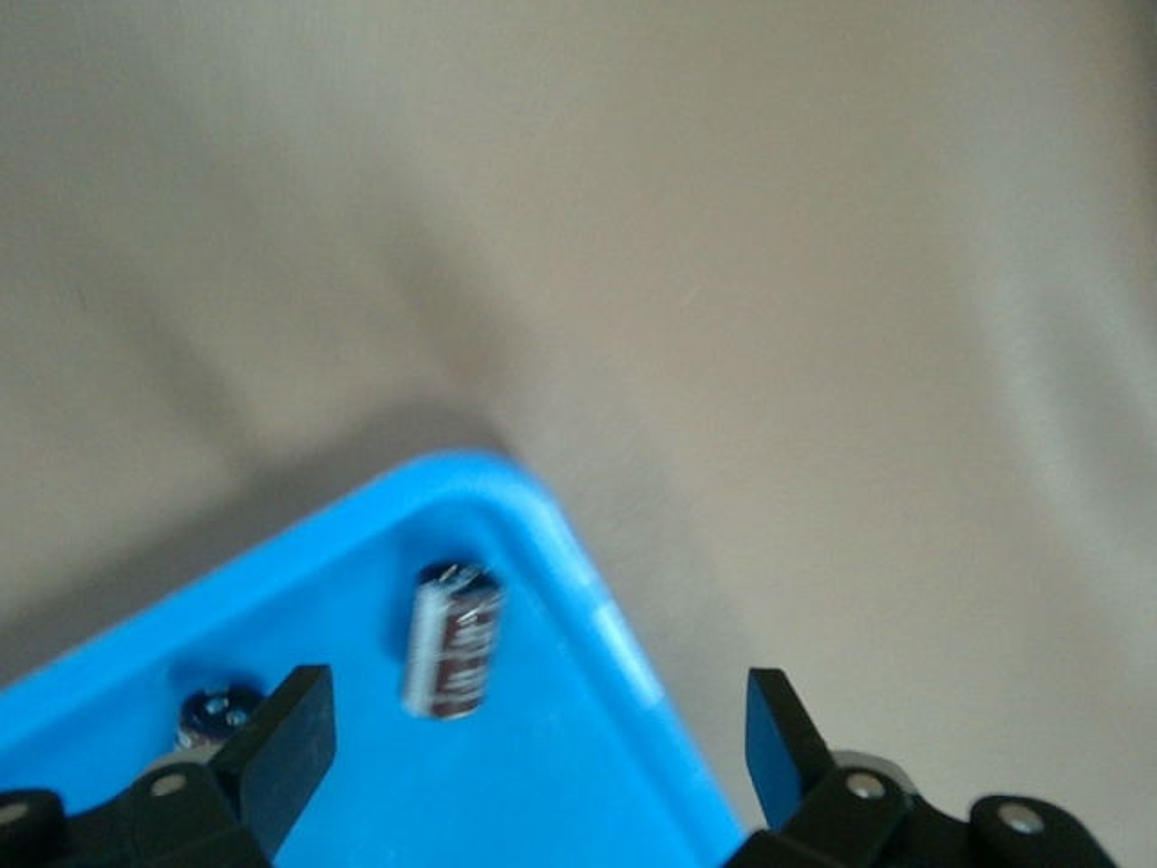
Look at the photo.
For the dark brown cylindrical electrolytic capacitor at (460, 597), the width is 1.1 inches.
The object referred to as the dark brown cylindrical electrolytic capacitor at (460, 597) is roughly 2.1 inches long.
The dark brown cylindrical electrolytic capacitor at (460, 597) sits 9.0 inches from the camera.
